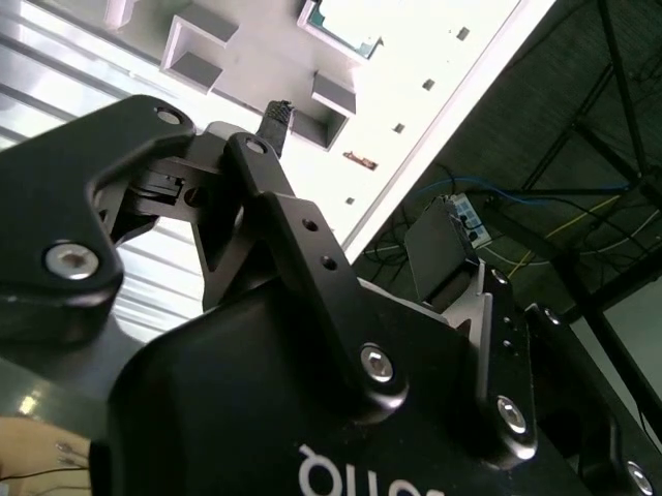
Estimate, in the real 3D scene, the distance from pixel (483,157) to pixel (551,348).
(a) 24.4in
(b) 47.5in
b

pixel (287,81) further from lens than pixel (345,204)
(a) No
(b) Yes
a

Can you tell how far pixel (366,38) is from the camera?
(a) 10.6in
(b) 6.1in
a

